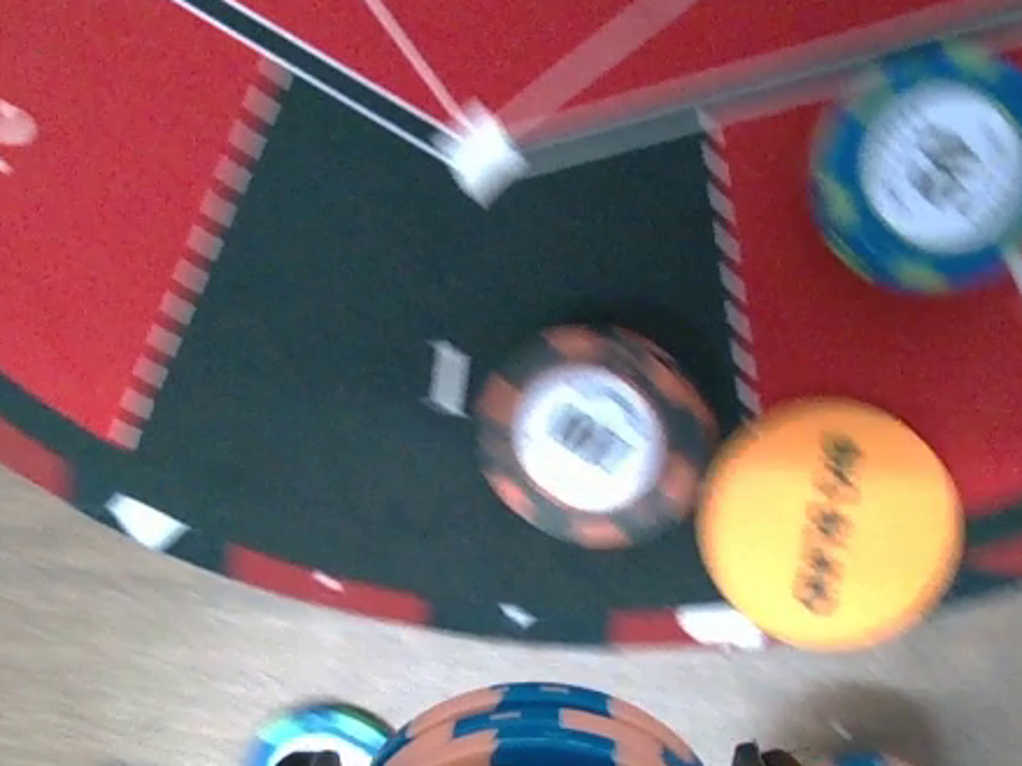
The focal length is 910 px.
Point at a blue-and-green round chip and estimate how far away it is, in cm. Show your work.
Pixel: (941, 161)
Edge pixels: (860, 88), (1019, 255)
Size in the image = sqrt((1019 - 860)^2 + (255 - 88)^2) = 231 px
Physical size: about 4.1 cm
Depth = focal length * physical size / size in the image = 910 * 4.1 / 231 = 16.2 cm
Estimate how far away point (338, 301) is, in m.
0.19
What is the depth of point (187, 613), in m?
0.21
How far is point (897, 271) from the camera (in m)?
0.16
